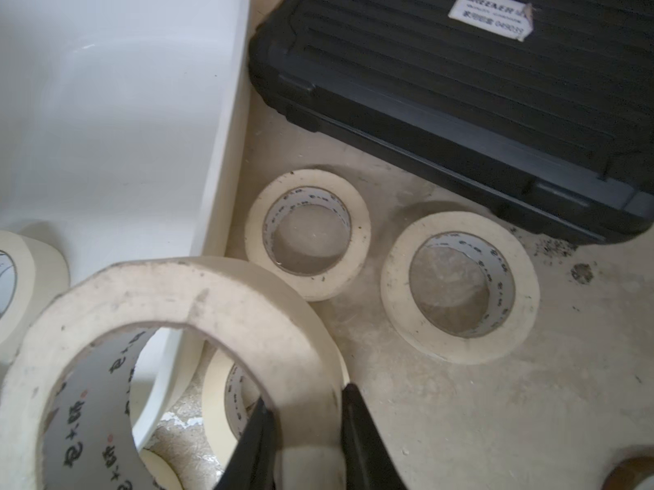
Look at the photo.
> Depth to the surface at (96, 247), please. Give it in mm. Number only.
282
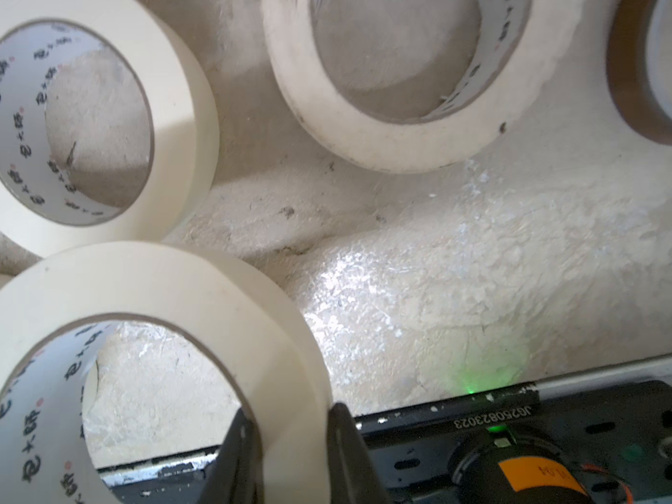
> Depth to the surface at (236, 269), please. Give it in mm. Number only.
93
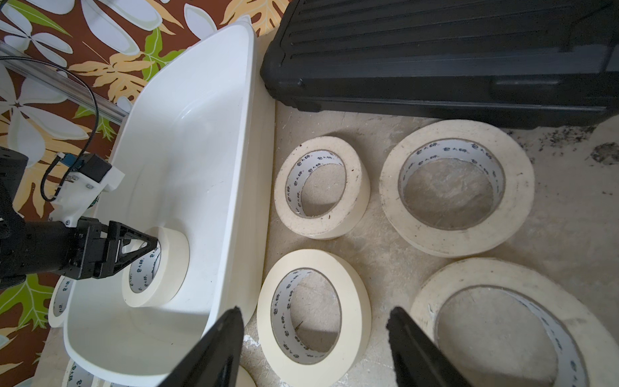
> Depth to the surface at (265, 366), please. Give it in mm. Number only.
265
